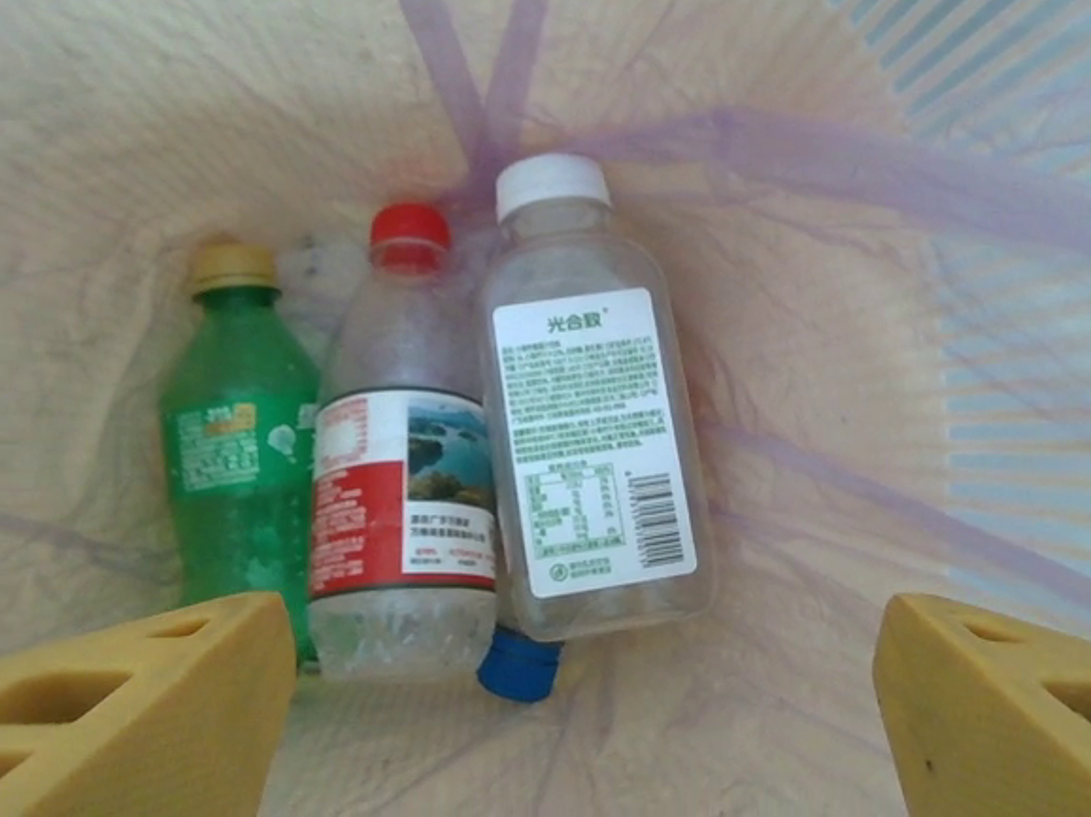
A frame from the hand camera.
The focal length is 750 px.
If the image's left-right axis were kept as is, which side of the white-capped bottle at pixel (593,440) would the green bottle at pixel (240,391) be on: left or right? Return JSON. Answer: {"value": "left"}
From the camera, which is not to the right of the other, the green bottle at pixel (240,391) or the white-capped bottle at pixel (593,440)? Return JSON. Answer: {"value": "the green bottle"}
